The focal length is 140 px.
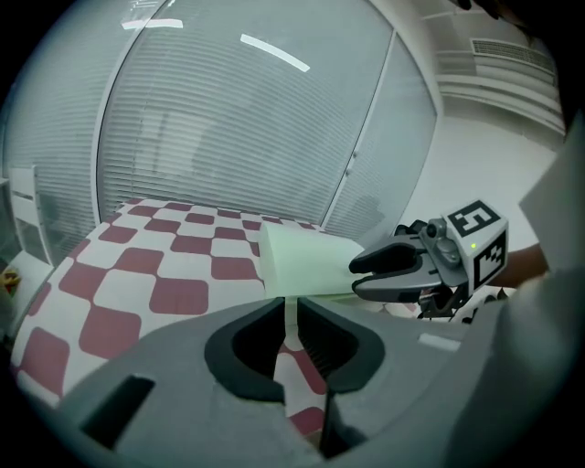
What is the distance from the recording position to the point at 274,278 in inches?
7.77

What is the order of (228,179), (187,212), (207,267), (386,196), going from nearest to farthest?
(207,267) < (187,212) < (228,179) < (386,196)

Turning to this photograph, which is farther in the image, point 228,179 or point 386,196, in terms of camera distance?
point 386,196

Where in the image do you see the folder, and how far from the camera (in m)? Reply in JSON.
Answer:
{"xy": [301, 266], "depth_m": 0.232}

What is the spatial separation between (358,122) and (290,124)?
0.41m

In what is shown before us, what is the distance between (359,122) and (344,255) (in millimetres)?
730

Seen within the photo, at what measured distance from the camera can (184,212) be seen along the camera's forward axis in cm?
36.6

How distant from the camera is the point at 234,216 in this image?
0.48 m

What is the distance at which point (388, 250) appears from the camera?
0.17m

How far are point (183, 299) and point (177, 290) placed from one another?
2.0cm

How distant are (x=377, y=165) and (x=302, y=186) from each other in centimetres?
56.5

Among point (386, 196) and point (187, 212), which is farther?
point (386, 196)

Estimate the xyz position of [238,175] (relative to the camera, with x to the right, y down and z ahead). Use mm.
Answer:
(-215, -226, 498)

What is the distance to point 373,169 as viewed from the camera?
77.4 centimetres

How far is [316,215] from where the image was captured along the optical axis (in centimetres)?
77.1

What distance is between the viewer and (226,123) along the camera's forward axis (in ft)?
1.26

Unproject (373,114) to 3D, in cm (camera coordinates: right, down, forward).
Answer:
(45.6, -66.9, 57.3)

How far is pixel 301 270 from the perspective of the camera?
221 mm
